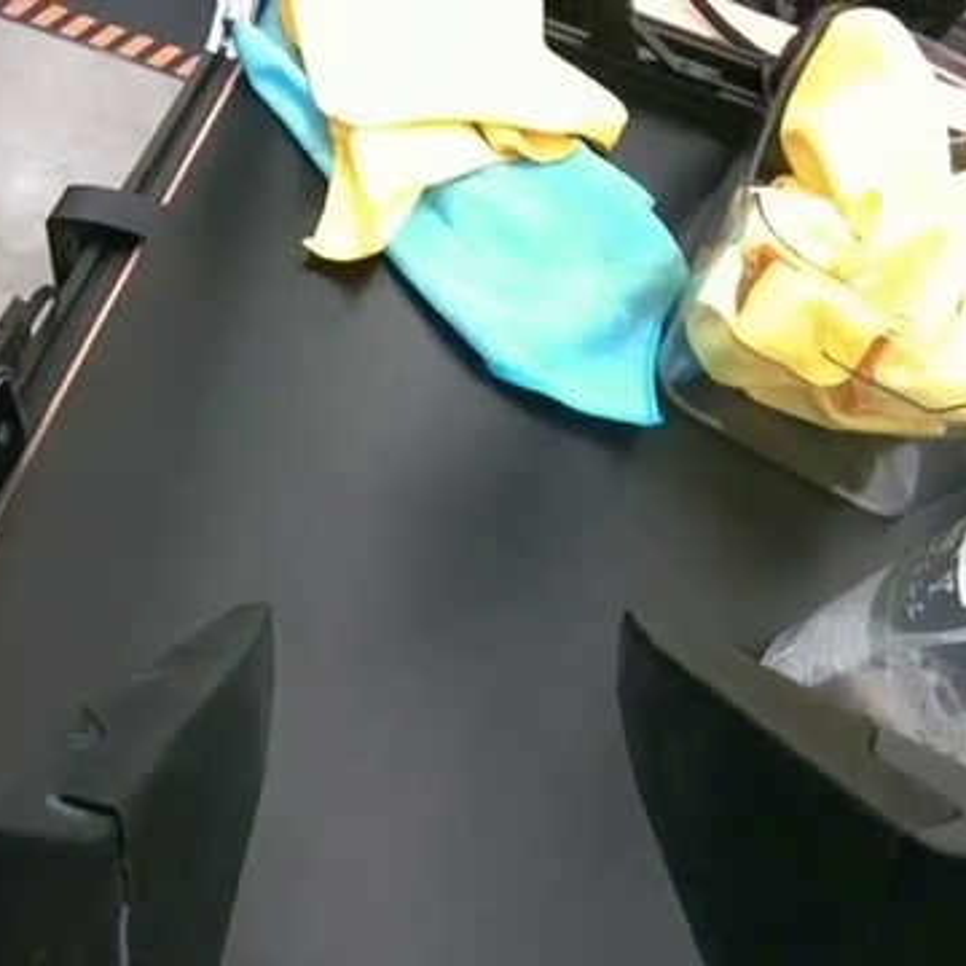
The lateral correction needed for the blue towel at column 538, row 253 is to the right.
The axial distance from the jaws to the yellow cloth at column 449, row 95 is 405 mm.
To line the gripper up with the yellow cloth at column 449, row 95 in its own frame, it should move 29 mm right and 88 mm up.
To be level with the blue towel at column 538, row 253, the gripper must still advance 368 mm.
